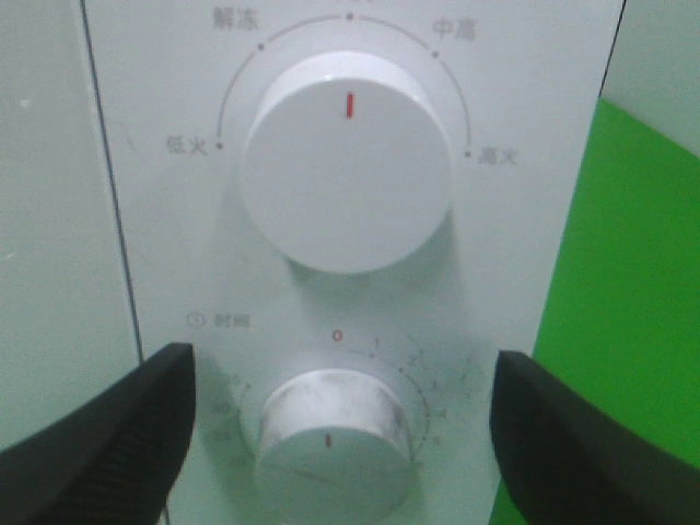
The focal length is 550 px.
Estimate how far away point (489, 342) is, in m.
0.129
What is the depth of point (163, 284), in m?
0.117
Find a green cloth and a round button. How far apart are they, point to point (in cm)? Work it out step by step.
Green cloth: at (618, 338), depth ~ 34.6 cm
Round button: at (346, 161), depth ~ 9.0 cm
Difference across the image ~ 18.4 cm
Depth difference = 34.6 - 9.0 = 25.6 cm
Straight-line distance = sqrt(difference across the image**2 + depth difference**2) = sqrt(18.4**2 + 25.6**2) = 31.5 cm
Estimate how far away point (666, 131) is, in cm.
71.2
